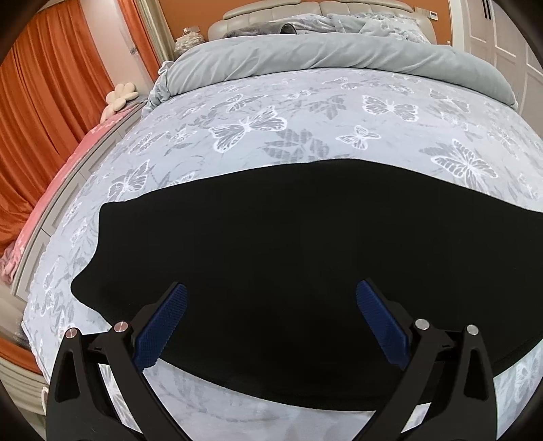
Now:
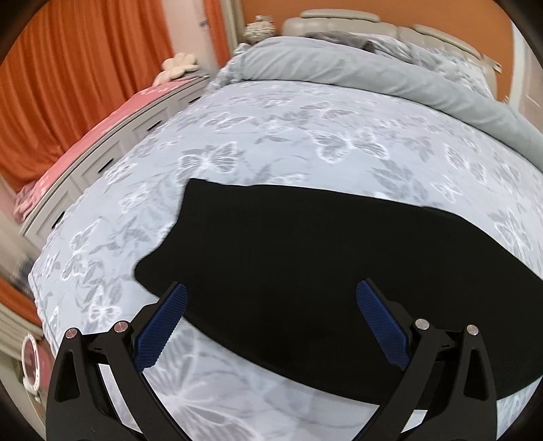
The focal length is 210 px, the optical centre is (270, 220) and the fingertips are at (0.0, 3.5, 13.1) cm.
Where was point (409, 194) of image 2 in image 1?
[302, 156]
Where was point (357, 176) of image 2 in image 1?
[246, 156]
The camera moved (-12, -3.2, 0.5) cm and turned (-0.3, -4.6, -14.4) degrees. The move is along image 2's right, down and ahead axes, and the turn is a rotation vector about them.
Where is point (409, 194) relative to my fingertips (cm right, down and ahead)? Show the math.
In image 1: (302, 156)
Lens distortion: too large to triangulate
Depth ≈ 25.8 cm
Right of the camera ≈ 20.5 cm
Down from the camera ≈ -3.8 cm
From the fingertips = (right, down, depth) - fingertips = (20.5, -3.8, 25.8) - (0.0, 3.5, 13.1) = (20.5, -7.3, 12.7) cm
Between the fingers? no
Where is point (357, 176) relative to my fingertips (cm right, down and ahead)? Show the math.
In image 1: (246, 156)
Lens distortion: too large to triangulate
Depth ≈ 29.4 cm
Right of the camera ≈ 13.2 cm
Down from the camera ≈ -6.7 cm
From the fingertips = (right, down, depth) - fingertips = (13.2, -6.7, 29.4) - (0.0, 3.5, 13.1) = (13.2, -10.2, 16.3) cm
Between the fingers? no
